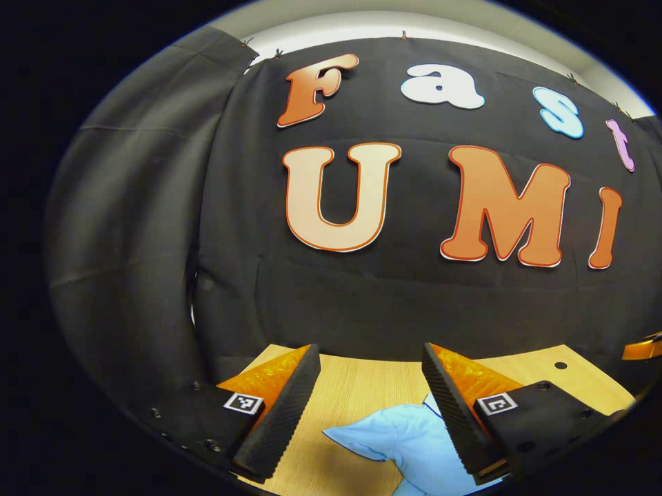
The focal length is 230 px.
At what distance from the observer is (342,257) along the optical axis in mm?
453

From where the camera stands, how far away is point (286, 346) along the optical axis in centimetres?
50.3

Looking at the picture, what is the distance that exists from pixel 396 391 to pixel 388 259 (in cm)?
31.4

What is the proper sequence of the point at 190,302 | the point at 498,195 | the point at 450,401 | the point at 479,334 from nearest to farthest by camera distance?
the point at 450,401 → the point at 498,195 → the point at 479,334 → the point at 190,302

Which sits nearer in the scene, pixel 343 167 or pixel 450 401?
pixel 450 401

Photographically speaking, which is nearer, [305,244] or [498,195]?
[498,195]

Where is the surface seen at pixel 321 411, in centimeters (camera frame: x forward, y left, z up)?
(28.8, 3.7, -32.6)

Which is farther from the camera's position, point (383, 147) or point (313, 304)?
point (313, 304)

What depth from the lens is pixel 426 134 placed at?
0.37 metres

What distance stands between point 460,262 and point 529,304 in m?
0.22

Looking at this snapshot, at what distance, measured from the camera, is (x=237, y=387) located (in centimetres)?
8.4

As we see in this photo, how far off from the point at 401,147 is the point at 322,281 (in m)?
0.36

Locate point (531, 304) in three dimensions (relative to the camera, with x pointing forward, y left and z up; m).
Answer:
(0.315, -0.427, -0.141)

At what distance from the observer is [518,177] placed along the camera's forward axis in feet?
0.98

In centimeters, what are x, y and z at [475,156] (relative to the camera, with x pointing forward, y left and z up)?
(32.6, -27.1, 20.9)

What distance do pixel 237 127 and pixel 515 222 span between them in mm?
729

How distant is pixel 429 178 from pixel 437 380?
0.39 m

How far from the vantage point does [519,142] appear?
0.30 meters

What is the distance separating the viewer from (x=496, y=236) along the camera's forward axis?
12.80 inches

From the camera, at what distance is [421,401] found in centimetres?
29.6

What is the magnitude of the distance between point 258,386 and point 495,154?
1.690 feet

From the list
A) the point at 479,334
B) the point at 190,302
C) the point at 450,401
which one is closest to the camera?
the point at 450,401

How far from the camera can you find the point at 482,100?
31.1 centimetres
